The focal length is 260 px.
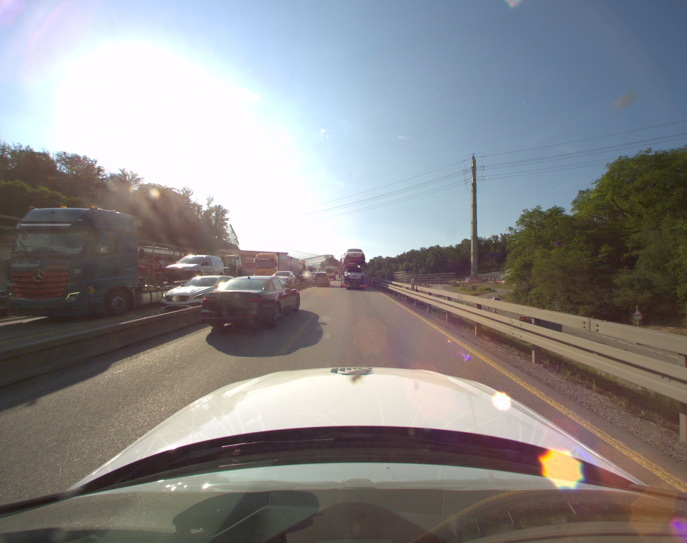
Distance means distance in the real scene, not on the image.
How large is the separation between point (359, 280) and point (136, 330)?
18.0 meters

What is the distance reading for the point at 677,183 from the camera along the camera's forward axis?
3542 centimetres

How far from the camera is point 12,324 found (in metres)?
7.88

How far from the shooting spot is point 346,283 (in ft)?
76.9

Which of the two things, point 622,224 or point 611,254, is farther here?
point 622,224

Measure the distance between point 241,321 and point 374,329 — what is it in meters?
3.29

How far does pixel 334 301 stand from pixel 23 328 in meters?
10.6

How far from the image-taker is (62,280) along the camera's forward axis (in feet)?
26.4

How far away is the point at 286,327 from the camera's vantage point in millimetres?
7169

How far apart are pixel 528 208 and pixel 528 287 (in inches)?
1058

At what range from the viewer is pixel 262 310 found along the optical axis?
6.07m

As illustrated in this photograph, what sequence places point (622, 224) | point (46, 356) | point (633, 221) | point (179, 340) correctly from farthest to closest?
point (622, 224) > point (633, 221) > point (179, 340) > point (46, 356)

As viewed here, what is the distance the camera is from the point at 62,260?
26.5ft

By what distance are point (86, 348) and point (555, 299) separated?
56.4 meters

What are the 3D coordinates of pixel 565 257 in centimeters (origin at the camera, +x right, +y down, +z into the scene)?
(3560, -206, 4215)

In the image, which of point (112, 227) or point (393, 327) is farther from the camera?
point (112, 227)

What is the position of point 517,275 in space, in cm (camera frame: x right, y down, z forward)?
(3526, 116, 5369)

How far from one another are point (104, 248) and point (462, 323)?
1213cm

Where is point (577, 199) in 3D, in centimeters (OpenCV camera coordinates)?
(5490, -1674, 6158)

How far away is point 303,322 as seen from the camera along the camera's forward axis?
7777 millimetres

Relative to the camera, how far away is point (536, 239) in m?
57.5

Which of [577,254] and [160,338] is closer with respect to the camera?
[160,338]

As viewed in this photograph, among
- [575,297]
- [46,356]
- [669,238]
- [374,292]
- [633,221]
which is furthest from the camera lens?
[633,221]
